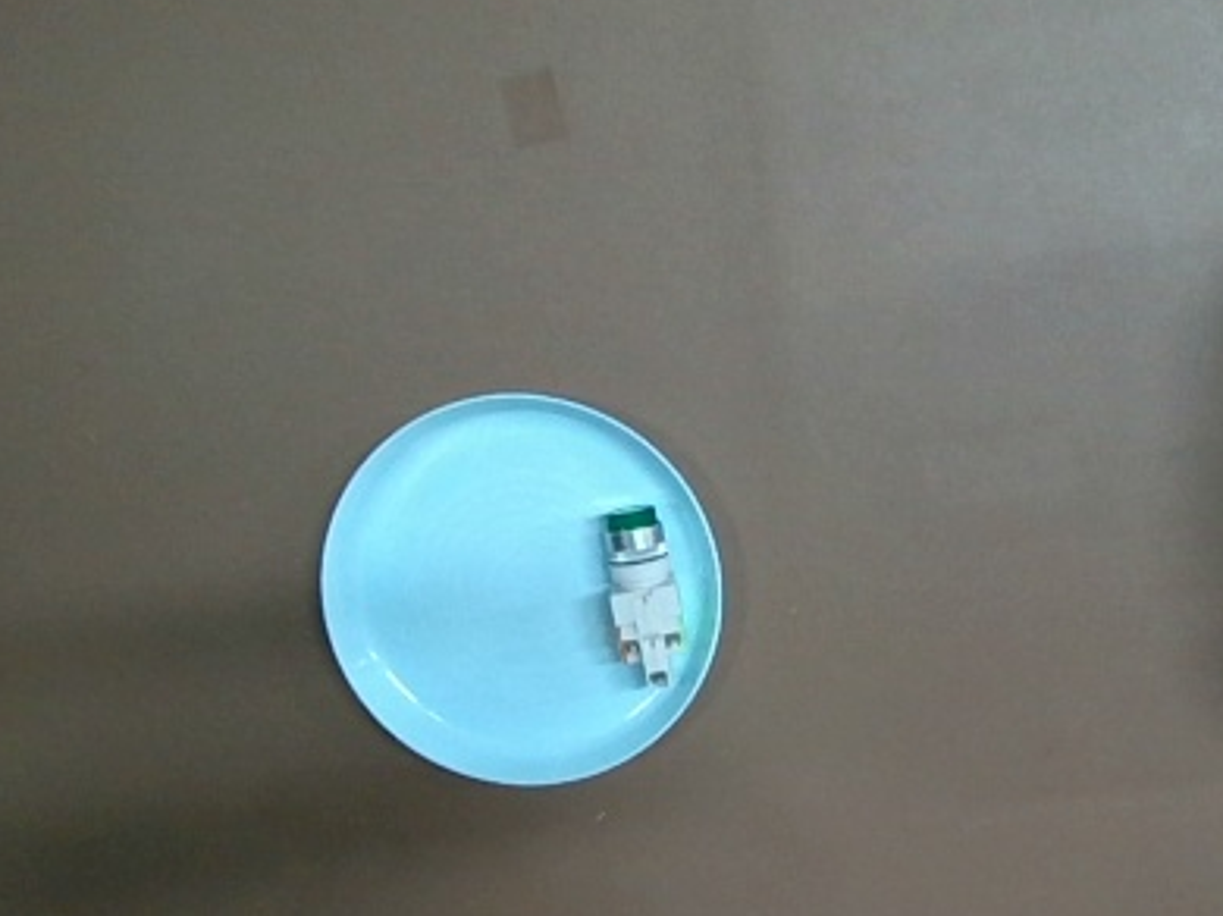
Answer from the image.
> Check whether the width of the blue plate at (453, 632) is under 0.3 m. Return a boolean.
True
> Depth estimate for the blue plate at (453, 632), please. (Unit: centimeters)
57.6 cm
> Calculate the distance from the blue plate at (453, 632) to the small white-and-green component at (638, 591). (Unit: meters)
0.099 m
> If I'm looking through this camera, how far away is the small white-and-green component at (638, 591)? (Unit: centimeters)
54.1 cm
